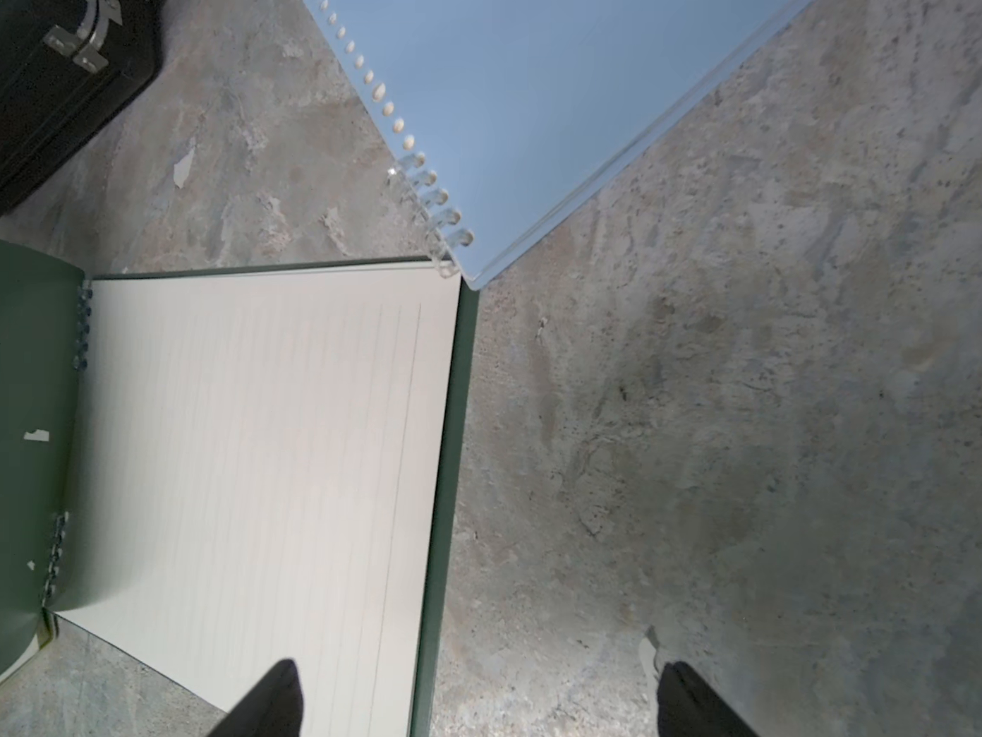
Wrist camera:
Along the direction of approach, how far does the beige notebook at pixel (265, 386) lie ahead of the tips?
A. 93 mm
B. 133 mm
B.
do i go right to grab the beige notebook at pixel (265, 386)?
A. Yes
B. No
B.
